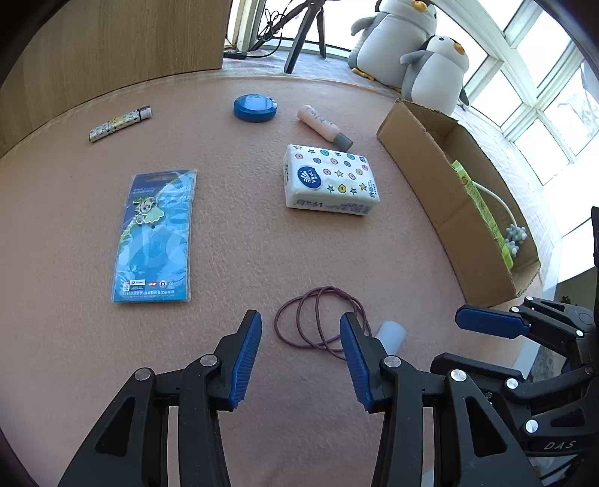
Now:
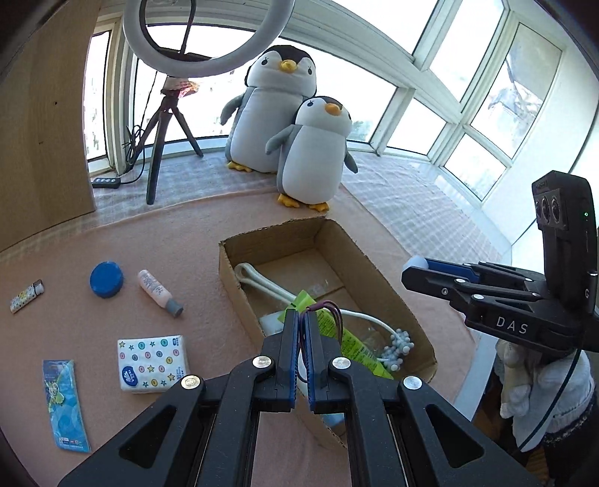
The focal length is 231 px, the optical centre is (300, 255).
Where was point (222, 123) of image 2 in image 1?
[352, 33]
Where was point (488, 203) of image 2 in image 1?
[548, 191]
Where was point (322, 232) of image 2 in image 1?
[452, 134]
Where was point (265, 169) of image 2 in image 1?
[386, 82]
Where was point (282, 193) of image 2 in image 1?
[408, 101]
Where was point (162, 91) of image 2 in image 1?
out of view
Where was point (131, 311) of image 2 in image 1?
[289, 136]
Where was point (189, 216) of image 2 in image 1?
[334, 90]
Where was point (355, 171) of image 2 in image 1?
[466, 103]
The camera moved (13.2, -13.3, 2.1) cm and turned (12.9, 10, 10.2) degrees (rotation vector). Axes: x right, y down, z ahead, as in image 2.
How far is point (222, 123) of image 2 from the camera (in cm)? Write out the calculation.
Match in image 1: (352, 33)
Lens distortion: too large to triangulate
Estimated depth ≈ 40.7 cm
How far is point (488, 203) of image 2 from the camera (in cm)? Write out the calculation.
Match in image 1: (548, 191)
Lens distortion: too large to triangulate
Estimated depth ≈ 107.8 cm
